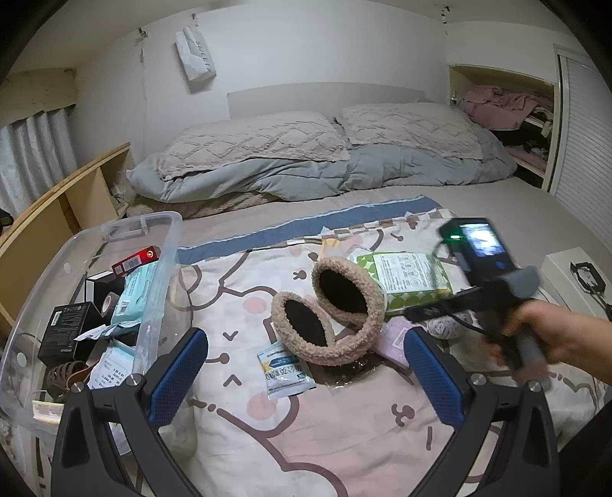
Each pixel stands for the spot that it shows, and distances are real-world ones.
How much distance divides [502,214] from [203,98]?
4.441 ft

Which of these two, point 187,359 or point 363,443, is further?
point 363,443

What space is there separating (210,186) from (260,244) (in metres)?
0.313

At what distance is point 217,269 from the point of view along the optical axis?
19.68 inches

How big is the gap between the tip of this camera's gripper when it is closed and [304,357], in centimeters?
18.0

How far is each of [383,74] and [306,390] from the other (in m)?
1.451

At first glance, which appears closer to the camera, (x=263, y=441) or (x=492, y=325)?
(x=492, y=325)

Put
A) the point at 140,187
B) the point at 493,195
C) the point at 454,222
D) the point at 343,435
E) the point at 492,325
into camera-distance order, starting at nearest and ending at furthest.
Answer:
the point at 492,325
the point at 454,222
the point at 343,435
the point at 140,187
the point at 493,195

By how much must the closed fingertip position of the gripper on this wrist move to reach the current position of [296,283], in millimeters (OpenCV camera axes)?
(-12, 6, 327)

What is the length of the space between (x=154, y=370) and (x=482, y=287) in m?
0.247

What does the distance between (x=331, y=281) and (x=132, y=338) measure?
289 mm

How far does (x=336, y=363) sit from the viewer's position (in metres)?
0.274

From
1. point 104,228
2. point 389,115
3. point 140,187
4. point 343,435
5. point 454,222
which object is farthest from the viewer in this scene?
point 389,115

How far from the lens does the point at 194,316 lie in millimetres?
428

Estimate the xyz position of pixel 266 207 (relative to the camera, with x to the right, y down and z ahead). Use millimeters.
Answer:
(-119, -181, 755)

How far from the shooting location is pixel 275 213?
0.713 meters

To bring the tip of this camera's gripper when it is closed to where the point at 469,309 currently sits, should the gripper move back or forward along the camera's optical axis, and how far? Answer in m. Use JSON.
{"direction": "forward", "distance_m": 0.053}

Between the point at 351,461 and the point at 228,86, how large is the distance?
1.325 metres

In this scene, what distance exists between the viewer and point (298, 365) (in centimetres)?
31.6

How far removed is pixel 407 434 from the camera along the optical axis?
216mm

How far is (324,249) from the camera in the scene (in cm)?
49.4

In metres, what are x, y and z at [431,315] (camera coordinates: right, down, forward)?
(0.141, 0.058, 0.228)

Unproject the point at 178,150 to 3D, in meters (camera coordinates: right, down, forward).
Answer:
(-0.441, -0.398, 0.684)

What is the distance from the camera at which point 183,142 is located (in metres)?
0.706

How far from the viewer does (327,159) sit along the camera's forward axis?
2.471ft

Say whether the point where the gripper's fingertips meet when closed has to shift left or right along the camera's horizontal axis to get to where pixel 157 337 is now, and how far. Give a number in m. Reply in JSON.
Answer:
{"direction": "left", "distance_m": 0.134}
